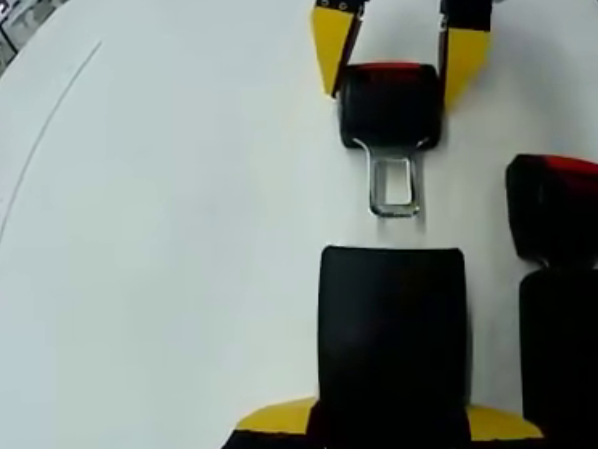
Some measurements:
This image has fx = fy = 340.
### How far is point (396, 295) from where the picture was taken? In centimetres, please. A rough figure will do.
10 cm

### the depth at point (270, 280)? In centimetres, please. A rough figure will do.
15 cm

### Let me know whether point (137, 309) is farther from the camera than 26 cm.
no

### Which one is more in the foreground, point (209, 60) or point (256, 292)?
point (256, 292)

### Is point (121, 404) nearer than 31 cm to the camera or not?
yes

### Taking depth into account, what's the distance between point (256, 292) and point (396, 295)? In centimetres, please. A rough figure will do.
7 cm

